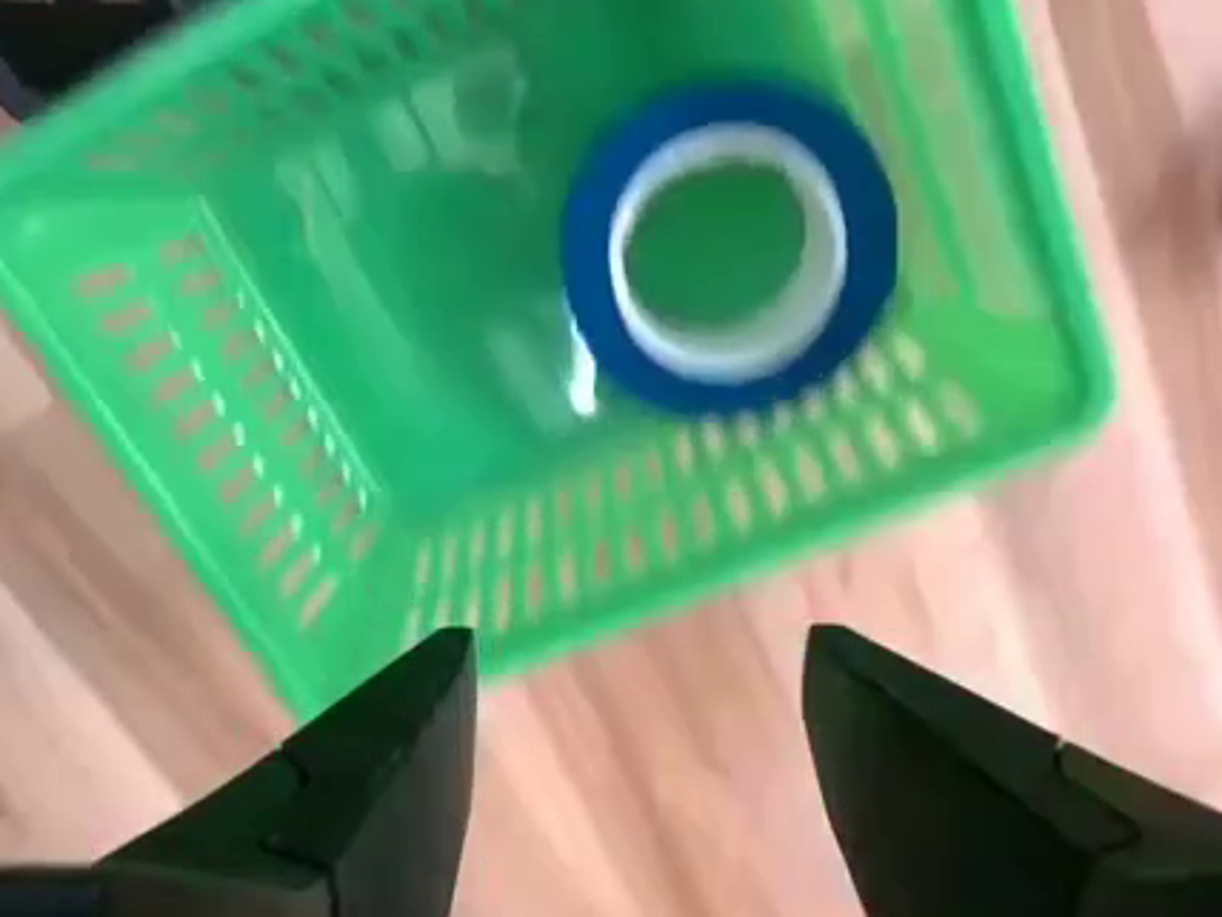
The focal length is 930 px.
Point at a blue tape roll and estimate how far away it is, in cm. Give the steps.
Pixel: (749, 104)
Edge pixels: (563, 247), (897, 247)
Size in the image = 897 - 563 = 334 px
True size ≈ 5.9 cm
Distance = focal length × true size / size in the image = 930 × 5.9 / 334 = 16.4 cm
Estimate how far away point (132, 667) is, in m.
0.238
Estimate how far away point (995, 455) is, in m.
0.150
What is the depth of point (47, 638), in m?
0.236
